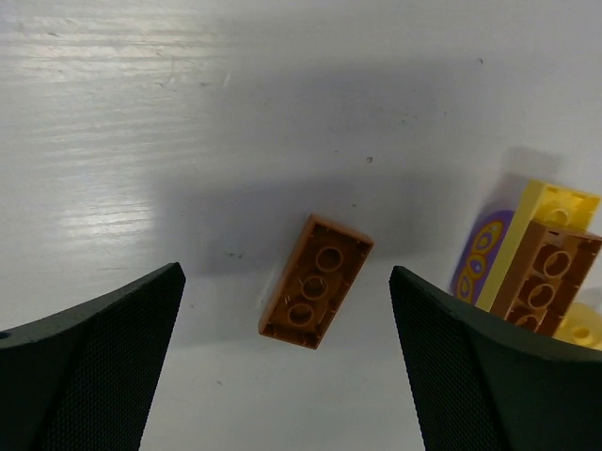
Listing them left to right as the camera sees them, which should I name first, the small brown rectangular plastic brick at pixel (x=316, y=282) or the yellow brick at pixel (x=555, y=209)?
the small brown rectangular plastic brick

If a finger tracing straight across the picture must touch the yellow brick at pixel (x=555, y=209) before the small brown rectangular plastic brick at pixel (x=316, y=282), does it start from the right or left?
right

